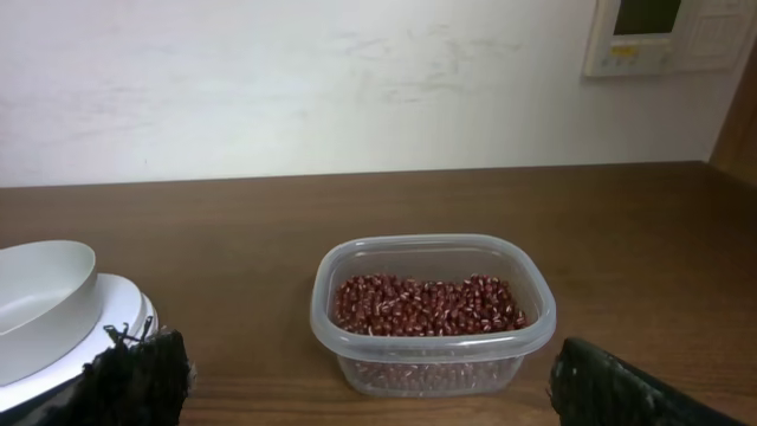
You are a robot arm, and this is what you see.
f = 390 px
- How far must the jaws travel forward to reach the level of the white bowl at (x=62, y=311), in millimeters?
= 126
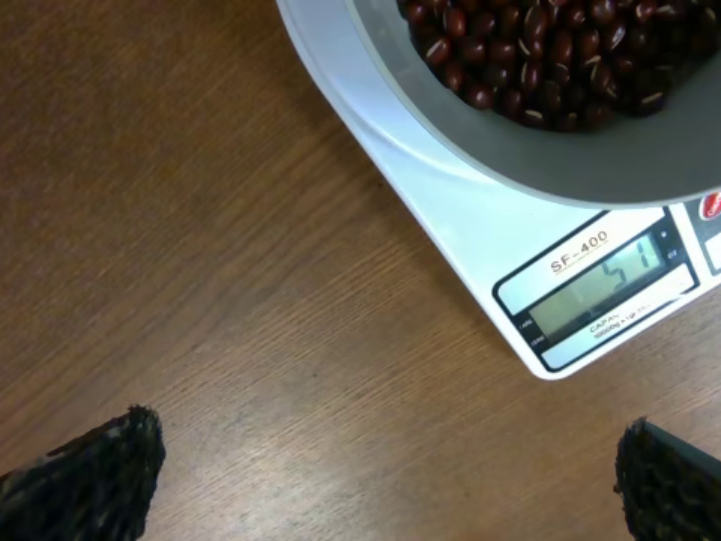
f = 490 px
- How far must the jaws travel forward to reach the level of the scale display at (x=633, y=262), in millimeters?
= 94
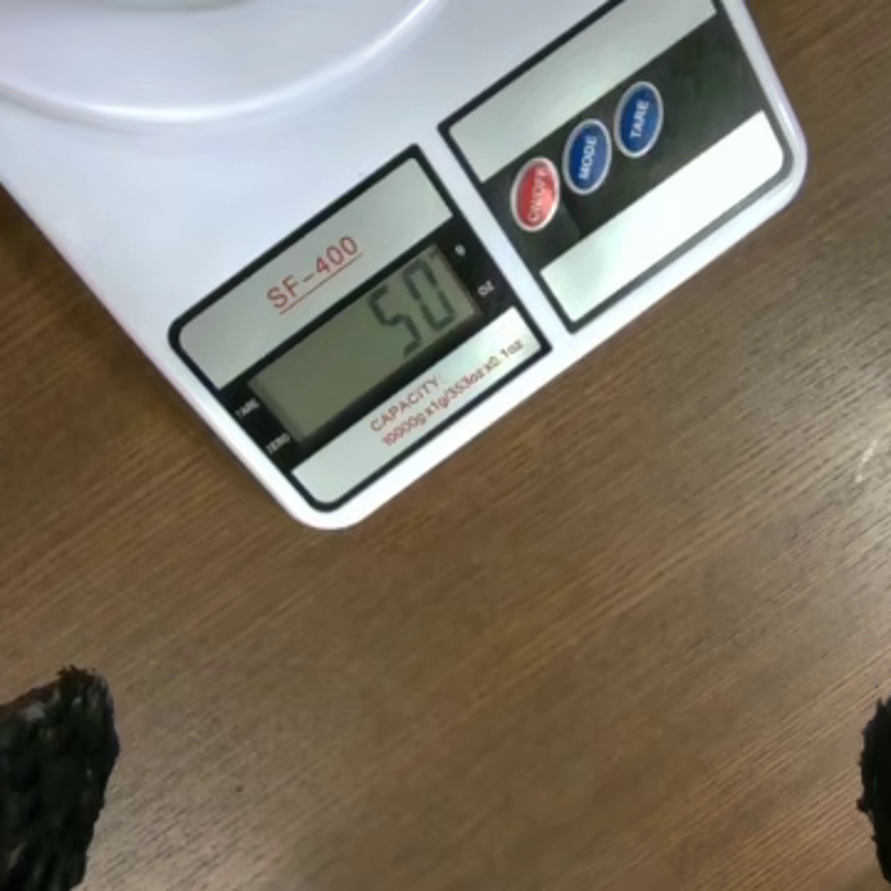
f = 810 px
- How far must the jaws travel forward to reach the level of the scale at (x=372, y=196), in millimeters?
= 109
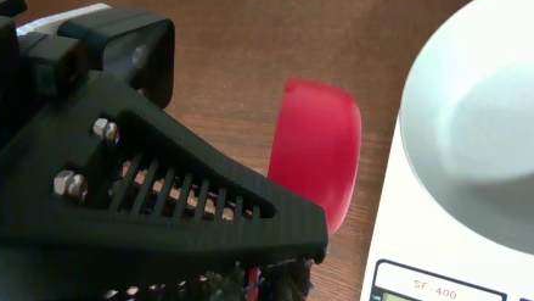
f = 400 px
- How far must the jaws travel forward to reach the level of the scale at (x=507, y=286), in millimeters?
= 85
